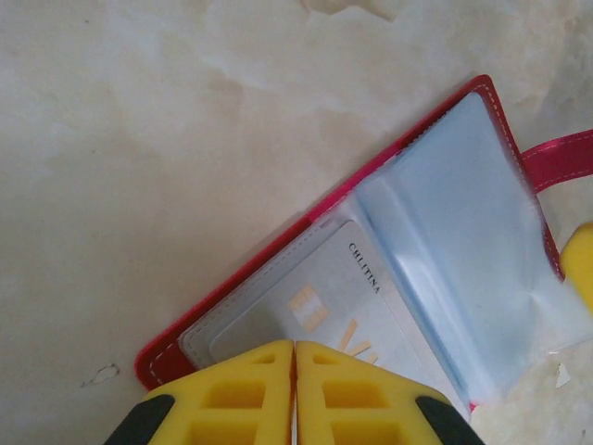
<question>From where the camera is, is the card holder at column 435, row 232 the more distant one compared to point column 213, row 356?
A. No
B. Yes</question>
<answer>B</answer>
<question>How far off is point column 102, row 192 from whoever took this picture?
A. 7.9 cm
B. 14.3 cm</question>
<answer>A</answer>
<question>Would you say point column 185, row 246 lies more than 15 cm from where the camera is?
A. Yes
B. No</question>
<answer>B</answer>
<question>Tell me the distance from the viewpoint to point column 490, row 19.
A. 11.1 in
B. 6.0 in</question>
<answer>B</answer>
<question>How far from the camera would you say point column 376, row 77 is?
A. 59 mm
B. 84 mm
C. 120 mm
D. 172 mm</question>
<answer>C</answer>
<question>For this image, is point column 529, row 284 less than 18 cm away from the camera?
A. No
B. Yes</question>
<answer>B</answer>
